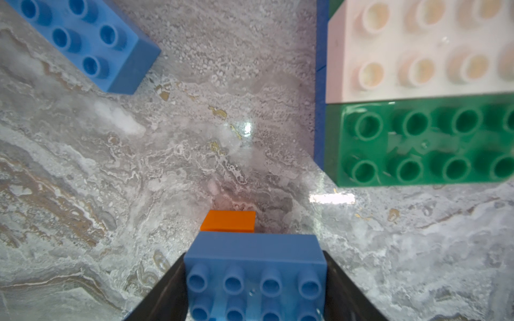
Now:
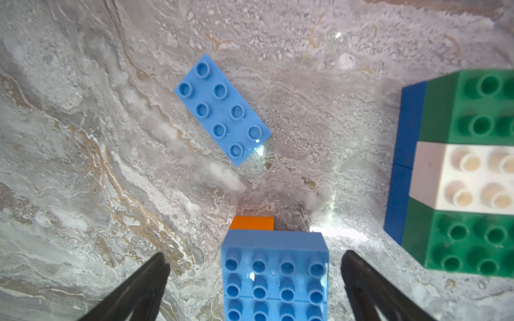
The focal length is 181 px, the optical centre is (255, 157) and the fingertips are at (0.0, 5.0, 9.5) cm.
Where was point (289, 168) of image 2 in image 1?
[192, 96]
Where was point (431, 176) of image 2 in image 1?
[337, 58]
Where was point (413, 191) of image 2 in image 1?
[327, 93]
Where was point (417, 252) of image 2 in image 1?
[332, 169]
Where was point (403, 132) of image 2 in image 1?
[320, 21]
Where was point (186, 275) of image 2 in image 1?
[102, 245]
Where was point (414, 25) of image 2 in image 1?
out of view
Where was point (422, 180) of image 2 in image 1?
[332, 71]
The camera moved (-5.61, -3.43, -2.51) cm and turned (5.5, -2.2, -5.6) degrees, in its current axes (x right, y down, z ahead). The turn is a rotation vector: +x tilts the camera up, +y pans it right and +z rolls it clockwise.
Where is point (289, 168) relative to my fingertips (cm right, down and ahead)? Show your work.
Same point in image 1: (192, 96)
Lens distortion: small
Corrected for the turn = (192, 96) rotated by (-5.5, 2.2, 5.6) degrees = (206, 110)
Parallax in x = 206 - 289 = -83 px
Pixels from centre = 206 - 255 = -49 px
Depth = (focal length × move right - pixels from centre × move ahead) / parallax = (181 × (-5.61) - (-49) × (-2.51)) / (-83) = (-1015.41 - 122.99) / (-83) = -1138.4 / (-83) = 13.7 cm
Right of the camera = (x - centre x) × depth / focal length = (289 - 255) × 13.7 / 181 = 2.6 cm
Down from the camera = (y - centre y) × depth / focal length = (168 - 157) × 13.7 / 181 = 0.8 cm
From the fingertips = (right, down, depth) - fingertips = (2.6, 0.8, 13.7) - (0.0, 5.0, 9.5) = (2.6, -4.2, 4.2) cm
Between the fingers? no
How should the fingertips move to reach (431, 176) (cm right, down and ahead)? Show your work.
Same point in image 1: (337, 58)
Lens distortion: small
Corrected for the turn = (337, 58) rotated by (-5.5, 2.2, 5.6) degrees = (350, 86)
Parallax in y = 86 - 176 = -90 px
Pixels from centre = 86 - 157 = -71 px
Depth = (focal length × move down - pixels from centre × move ahead) / parallax = (181 × (-3.43) - (-71) × (-2.51)) / (-90) = (-620.83 - 178.21) / (-90) = -799.04 / (-90) = 8.9 cm
Right of the camera = (x - centre x) × depth / focal length = (431 - 255) × 8.9 / 181 = 8.7 cm
Down from the camera = (y - centre y) × depth / focal length = (176 - 157) × 8.9 / 181 = 0.9 cm
From the fingertips = (right, down, depth) - fingertips = (8.7, 0.9, 8.9) - (0.0, 5.0, 9.5) = (8.7, -4.1, -0.6) cm
Between the fingers? no
